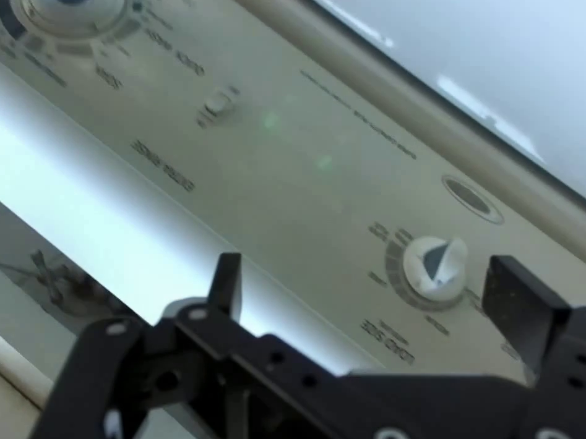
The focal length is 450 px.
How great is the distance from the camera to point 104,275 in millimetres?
307

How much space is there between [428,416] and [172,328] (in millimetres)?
62

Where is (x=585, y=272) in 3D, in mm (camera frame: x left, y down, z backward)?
(-196, 36, -313)

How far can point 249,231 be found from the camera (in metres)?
0.269

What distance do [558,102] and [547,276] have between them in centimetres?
11.4

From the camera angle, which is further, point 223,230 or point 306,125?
point 306,125

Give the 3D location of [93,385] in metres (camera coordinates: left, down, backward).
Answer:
(0.039, 0.033, -0.088)

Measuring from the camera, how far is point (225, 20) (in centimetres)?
32.5

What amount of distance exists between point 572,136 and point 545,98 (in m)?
0.032

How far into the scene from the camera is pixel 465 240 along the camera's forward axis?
0.295 m

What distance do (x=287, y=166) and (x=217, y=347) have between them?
199 millimetres

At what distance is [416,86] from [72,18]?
245 millimetres

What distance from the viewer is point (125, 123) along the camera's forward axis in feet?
0.923

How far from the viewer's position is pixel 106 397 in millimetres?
85

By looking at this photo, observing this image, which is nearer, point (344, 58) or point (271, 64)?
point (271, 64)

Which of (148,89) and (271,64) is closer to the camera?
(148,89)

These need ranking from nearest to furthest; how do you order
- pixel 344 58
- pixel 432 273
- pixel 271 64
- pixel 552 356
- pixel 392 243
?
pixel 552 356 → pixel 432 273 → pixel 392 243 → pixel 271 64 → pixel 344 58

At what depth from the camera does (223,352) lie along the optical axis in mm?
95

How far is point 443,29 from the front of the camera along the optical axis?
0.313 meters

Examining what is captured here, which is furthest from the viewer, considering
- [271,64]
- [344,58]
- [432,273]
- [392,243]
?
[344,58]

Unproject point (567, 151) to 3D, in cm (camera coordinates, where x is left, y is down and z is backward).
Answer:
(-18.7, -4.7, -31.8)

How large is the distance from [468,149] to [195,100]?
7.80 inches

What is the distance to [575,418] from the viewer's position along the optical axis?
0.075m
